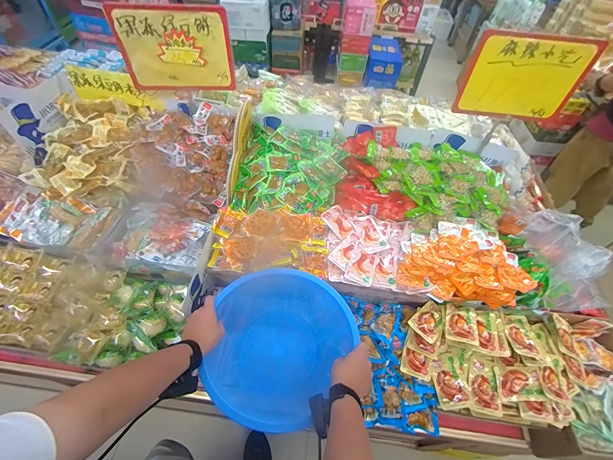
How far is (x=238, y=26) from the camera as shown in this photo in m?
1.812

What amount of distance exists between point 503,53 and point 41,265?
1316 millimetres

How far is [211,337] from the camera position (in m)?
0.612

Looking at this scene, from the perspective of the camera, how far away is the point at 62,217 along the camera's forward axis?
0.873m

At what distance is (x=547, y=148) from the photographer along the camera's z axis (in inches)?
80.17

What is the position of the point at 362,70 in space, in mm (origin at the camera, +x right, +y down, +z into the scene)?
(377, -1067, 2016)

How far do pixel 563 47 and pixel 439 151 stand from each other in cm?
36.9

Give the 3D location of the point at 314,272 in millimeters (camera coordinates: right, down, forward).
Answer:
(22, 109, 780)

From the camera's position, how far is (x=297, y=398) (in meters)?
0.683

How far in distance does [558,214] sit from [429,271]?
1.552 ft

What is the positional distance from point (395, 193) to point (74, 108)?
3.459 ft

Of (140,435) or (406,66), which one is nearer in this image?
(140,435)

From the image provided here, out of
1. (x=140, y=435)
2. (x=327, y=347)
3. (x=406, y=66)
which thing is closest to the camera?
(x=327, y=347)

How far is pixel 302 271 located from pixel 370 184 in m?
0.353

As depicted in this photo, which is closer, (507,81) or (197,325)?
(197,325)

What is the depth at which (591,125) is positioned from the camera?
1713mm

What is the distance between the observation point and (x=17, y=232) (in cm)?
82.7

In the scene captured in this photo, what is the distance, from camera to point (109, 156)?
3.016 feet

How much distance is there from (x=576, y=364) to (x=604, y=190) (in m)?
1.622

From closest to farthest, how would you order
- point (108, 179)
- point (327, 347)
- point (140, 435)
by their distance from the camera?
point (327, 347) → point (108, 179) → point (140, 435)

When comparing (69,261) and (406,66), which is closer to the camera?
(69,261)

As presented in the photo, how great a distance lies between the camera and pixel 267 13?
5.965ft

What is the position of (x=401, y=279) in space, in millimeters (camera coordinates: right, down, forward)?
(248, 130, 790)
